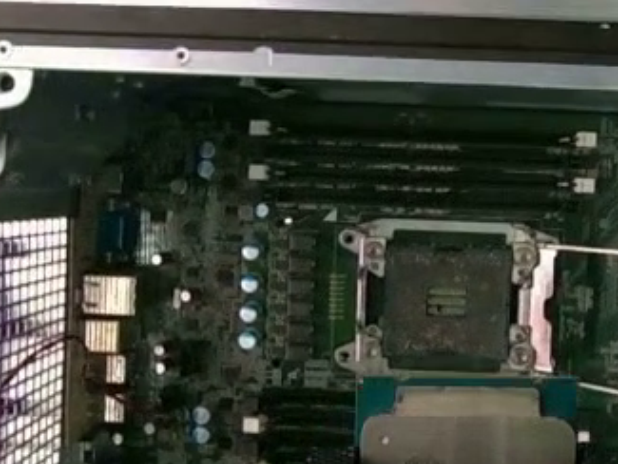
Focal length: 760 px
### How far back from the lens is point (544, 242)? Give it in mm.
341 millimeters

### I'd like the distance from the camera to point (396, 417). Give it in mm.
151 millimeters

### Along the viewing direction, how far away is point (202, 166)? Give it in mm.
359 millimeters

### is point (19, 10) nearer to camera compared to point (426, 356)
Yes

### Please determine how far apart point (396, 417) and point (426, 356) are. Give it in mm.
207 millimeters

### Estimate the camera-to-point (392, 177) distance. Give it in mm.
351 millimeters

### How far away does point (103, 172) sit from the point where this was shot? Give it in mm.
346 millimeters

